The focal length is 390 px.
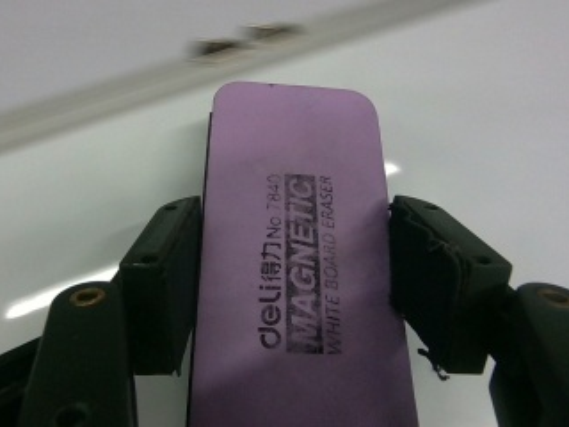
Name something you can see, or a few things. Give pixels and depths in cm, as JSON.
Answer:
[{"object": "purple whiteboard eraser", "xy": [301, 267], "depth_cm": 8.7}]

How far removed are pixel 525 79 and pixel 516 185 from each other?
5.6 centimetres

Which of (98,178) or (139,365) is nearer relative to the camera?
(139,365)

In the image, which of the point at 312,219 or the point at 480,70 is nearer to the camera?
the point at 312,219

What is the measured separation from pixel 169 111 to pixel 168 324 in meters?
0.10

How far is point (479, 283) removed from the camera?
6.9 centimetres

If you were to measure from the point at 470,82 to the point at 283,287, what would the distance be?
0.14 m

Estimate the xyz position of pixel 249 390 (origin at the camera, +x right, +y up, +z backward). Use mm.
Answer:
(-7, -34, -74)

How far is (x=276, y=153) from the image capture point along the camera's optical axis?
98 mm

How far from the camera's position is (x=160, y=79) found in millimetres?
150

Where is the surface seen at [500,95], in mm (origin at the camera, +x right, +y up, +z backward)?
(91, 50, -169)

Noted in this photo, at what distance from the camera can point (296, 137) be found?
101 mm

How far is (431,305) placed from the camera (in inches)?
3.01

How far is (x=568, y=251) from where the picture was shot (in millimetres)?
142

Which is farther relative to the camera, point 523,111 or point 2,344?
point 523,111

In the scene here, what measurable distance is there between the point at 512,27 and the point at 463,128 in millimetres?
70

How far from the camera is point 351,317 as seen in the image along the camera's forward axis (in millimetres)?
84

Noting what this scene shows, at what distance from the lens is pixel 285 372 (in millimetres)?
77
